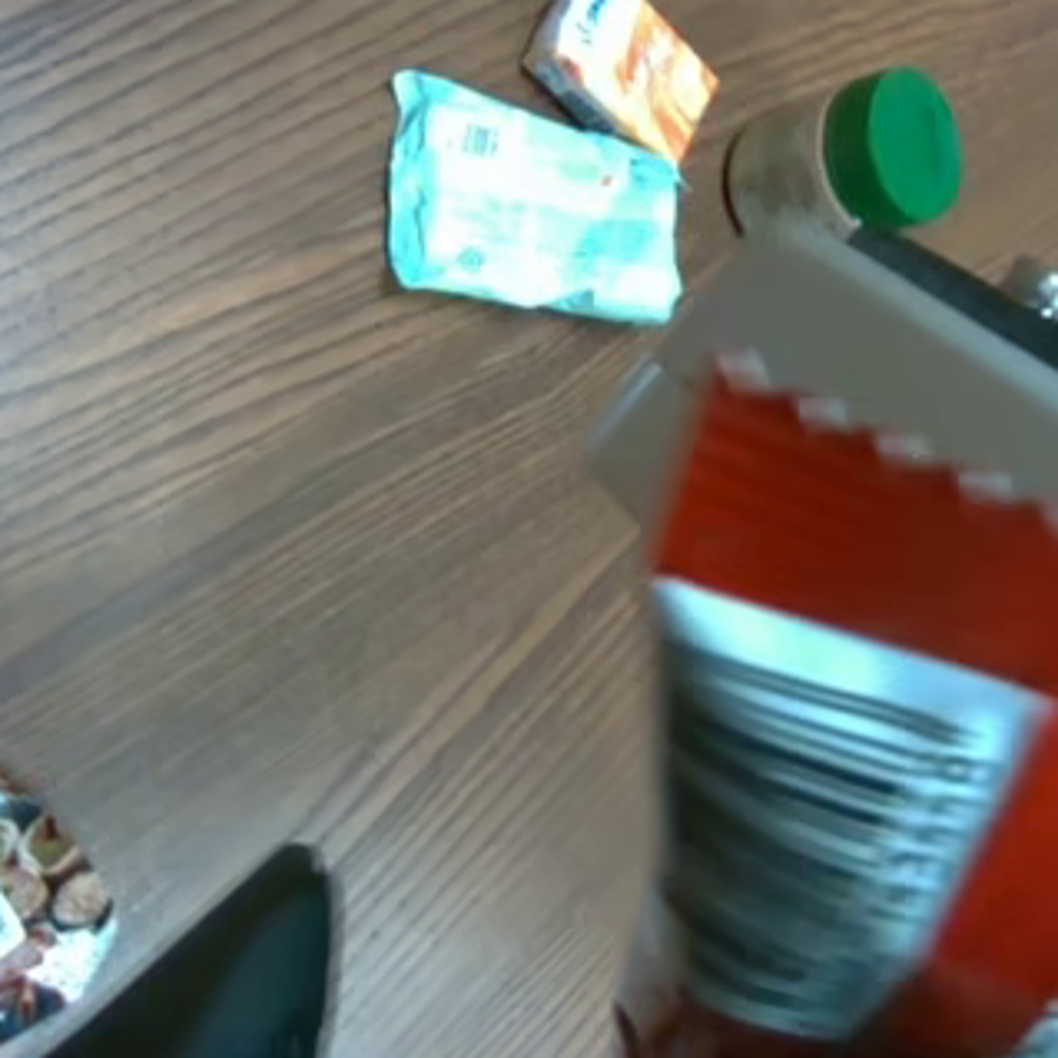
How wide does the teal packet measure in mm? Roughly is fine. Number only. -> 72
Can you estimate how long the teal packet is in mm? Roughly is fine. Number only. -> 113
